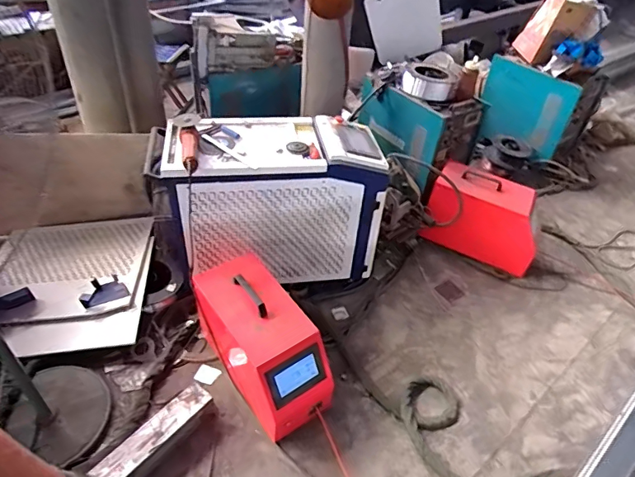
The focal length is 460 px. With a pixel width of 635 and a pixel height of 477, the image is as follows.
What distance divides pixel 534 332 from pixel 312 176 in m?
1.207

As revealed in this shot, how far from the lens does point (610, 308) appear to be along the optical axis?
2154mm

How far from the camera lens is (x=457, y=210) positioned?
2.225 m

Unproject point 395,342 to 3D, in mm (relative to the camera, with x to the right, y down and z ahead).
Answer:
(330, 441, 1943)

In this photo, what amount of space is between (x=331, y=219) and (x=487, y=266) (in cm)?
96.7

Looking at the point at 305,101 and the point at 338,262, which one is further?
the point at 305,101

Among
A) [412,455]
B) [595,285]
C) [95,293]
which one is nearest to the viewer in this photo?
[412,455]

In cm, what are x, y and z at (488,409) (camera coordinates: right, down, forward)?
(64.3, 64.3, 172.6)

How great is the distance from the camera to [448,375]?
1.822 m

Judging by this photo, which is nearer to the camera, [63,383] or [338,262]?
[63,383]

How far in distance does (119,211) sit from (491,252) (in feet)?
5.941

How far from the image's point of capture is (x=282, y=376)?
1493 millimetres

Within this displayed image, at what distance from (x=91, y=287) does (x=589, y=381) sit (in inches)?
79.29

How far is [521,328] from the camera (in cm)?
203.7

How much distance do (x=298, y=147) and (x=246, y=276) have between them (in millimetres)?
537

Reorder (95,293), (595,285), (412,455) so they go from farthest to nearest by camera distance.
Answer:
(595,285)
(95,293)
(412,455)

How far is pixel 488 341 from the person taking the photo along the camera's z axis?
1991mm

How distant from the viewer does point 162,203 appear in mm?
1792

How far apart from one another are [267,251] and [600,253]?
5.961ft

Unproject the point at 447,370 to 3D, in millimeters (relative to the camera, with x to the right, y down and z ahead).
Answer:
(519, 529, 1836)

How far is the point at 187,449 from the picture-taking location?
5.120ft

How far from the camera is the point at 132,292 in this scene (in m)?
1.863
